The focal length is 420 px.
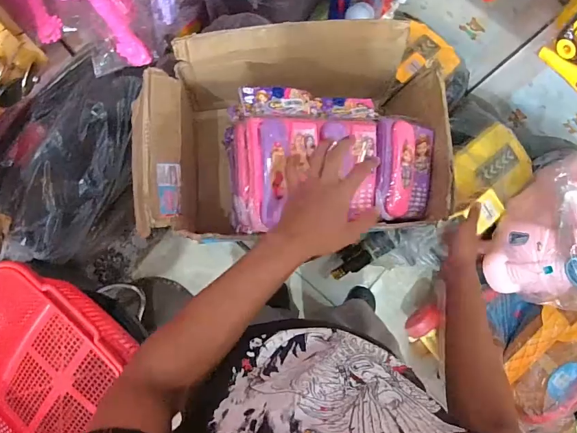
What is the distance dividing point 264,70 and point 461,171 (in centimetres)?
67.8

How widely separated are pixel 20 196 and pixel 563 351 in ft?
4.860

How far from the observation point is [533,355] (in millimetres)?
1022

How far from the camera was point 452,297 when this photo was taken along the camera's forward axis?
0.536m

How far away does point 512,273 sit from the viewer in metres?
1.009

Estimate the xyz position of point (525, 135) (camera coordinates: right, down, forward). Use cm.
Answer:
(84.4, -31.5, 133.5)

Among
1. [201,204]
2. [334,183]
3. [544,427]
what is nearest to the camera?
[334,183]

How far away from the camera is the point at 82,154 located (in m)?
0.927

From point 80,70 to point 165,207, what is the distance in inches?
22.98

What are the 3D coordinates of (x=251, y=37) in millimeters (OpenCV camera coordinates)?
(-60, -301, 660)

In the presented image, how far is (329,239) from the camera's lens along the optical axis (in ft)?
1.623

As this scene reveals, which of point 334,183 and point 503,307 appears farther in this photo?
point 503,307

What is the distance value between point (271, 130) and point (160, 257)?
0.894 meters

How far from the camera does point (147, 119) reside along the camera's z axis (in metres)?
0.636

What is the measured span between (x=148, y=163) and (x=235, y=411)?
42.4 centimetres

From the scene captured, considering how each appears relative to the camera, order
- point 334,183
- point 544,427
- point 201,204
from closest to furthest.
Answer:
point 334,183
point 201,204
point 544,427

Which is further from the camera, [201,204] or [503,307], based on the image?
[503,307]

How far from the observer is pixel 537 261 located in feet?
3.020

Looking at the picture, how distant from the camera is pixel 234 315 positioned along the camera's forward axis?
0.430 meters

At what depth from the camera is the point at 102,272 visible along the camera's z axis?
127.7 centimetres

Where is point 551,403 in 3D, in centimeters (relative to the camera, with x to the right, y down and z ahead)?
(76.6, 51.1, 95.7)

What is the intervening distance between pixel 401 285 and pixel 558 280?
65.2cm
